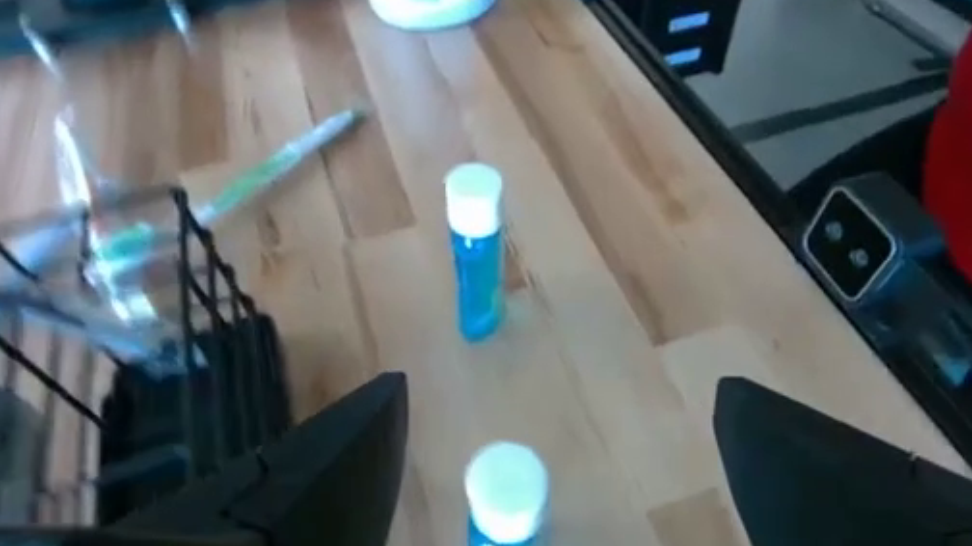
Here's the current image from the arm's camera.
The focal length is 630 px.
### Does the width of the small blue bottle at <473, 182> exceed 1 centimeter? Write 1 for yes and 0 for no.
1

